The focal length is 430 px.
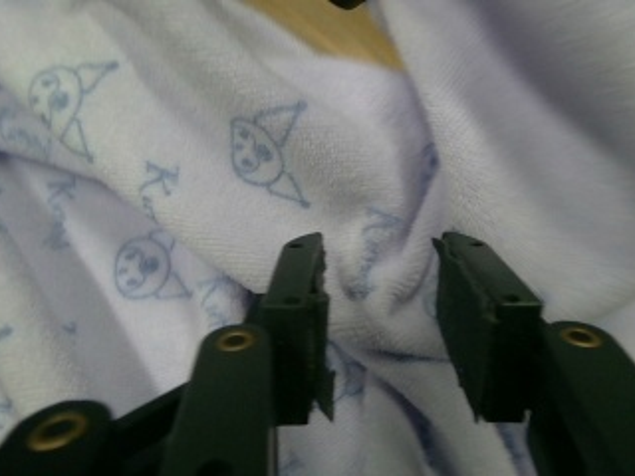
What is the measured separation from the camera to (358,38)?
14.1 cm

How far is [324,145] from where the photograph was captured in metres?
0.109

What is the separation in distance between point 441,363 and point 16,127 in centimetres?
12.7

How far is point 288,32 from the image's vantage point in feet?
0.478

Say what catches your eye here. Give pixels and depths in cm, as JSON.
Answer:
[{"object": "printed cloth", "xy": [173, 149], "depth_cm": 11.3}]

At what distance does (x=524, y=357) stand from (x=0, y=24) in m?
0.158

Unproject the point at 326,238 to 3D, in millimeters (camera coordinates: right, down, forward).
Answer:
(3, 0, 113)

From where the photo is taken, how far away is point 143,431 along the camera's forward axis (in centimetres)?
6.3

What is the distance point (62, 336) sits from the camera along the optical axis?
0.321 feet

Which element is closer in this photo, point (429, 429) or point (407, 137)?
point (429, 429)

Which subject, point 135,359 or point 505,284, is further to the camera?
point 135,359

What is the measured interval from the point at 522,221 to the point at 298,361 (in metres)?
0.069

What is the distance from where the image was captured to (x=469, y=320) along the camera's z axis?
76 millimetres

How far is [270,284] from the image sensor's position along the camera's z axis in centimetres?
7.9

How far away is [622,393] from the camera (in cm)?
5.4

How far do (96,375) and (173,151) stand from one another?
0.182ft

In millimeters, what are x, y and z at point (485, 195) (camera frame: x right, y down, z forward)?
(42, -11, 105)
